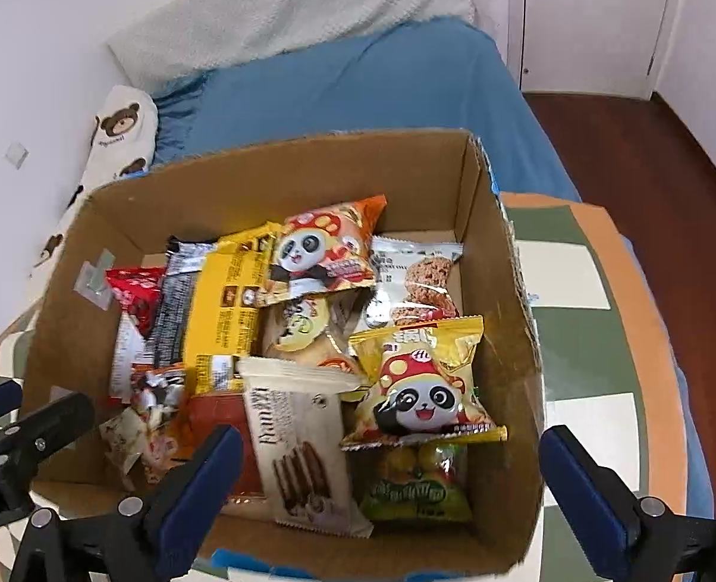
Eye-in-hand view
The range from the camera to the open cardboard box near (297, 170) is 11 inches.
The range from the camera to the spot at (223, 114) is 44 inches.
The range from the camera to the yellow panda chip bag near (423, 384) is 8 inches.
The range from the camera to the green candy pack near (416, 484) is 8 inches.
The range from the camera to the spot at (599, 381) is 9 inches.
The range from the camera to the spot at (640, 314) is 10 inches.
